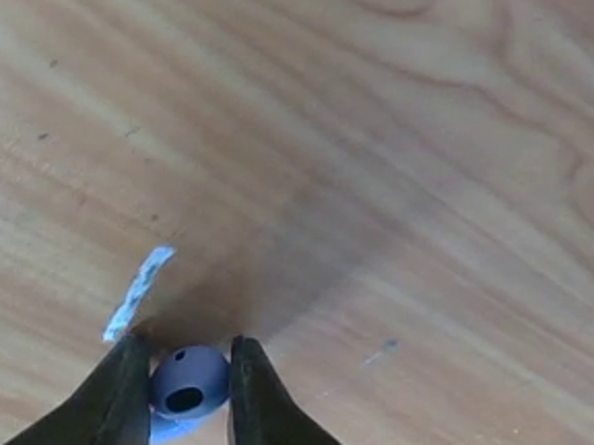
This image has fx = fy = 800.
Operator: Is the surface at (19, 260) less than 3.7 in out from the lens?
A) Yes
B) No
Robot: B
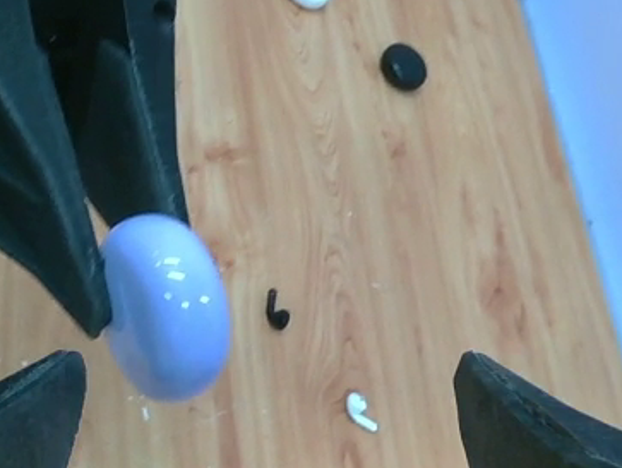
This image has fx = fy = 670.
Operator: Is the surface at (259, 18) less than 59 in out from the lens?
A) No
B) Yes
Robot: B
